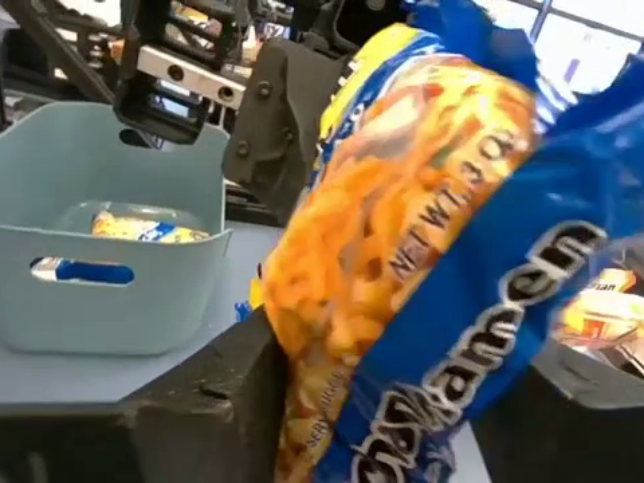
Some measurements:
the spot at (x=263, y=440) vs the spot at (x=86, y=295), which is further away
spot at (x=86, y=295)

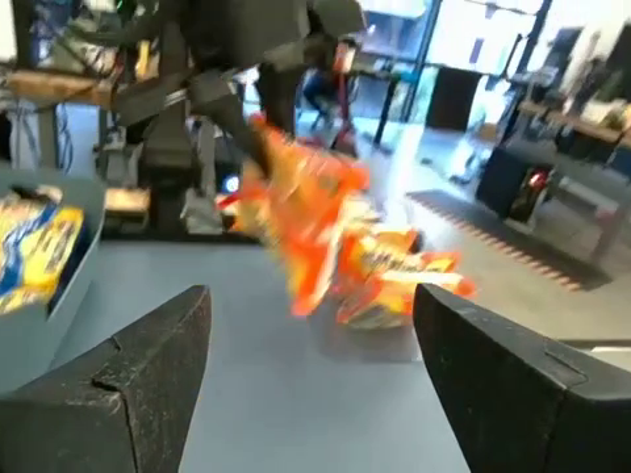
the spot at (x=264, y=427) vs the spot at (x=54, y=109), which is further away
spot at (x=54, y=109)

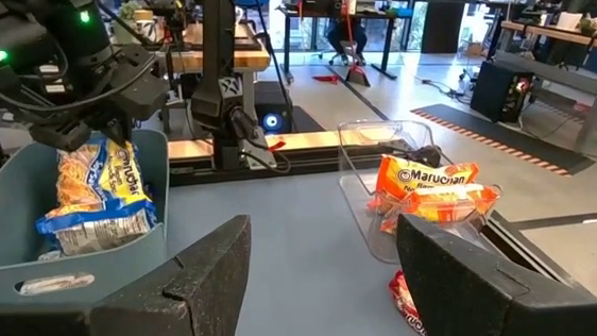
the spot at (x=485, y=288) vs the spot at (x=580, y=121), which is further away
spot at (x=580, y=121)

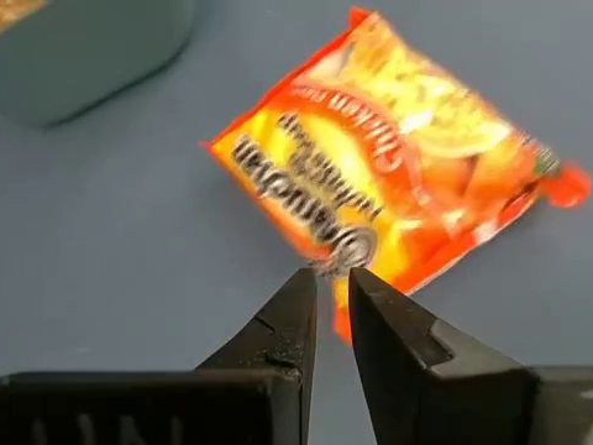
the spot at (x=199, y=300) vs the spot at (x=22, y=260), which is further away
spot at (x=22, y=260)

